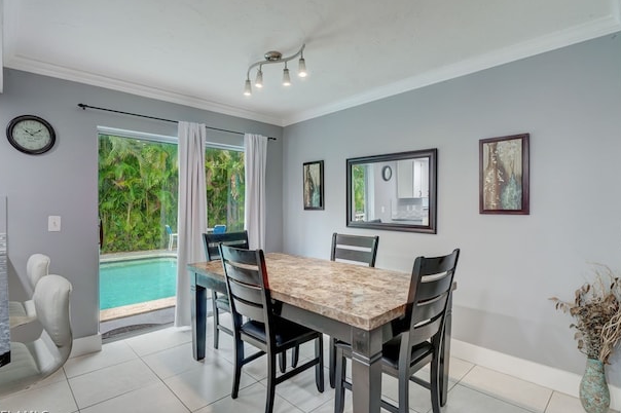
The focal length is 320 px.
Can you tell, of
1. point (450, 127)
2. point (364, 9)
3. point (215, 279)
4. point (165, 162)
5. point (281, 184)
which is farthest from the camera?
point (281, 184)

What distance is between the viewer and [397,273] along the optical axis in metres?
2.15

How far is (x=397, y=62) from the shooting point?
8.58ft

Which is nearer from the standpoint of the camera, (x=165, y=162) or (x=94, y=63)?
(x=94, y=63)

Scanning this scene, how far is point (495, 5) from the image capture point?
1.87m

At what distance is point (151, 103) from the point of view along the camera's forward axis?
3.18 m

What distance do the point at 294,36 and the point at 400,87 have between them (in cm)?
131

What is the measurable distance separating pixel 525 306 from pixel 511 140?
123 centimetres

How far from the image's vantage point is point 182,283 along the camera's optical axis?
324cm

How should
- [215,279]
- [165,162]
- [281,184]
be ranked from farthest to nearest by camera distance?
[281,184] → [165,162] → [215,279]

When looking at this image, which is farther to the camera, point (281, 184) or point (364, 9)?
point (281, 184)

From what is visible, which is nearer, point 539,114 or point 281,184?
point 539,114

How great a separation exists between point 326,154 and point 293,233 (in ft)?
3.80

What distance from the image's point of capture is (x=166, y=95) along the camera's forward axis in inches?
128

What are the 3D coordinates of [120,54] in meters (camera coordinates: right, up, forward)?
(-1.47, 1.17, 2.43)

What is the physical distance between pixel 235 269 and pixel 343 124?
7.60ft

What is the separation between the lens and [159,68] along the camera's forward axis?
2684 mm

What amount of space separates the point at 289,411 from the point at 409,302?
114 centimetres

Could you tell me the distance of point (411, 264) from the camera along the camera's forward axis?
300 centimetres

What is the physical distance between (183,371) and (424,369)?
6.22ft

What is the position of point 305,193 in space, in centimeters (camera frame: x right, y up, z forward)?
(-6, 16, 403)

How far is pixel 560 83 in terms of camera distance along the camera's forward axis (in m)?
2.22

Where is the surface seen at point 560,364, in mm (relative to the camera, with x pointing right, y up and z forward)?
(1724, -1088, 2221)
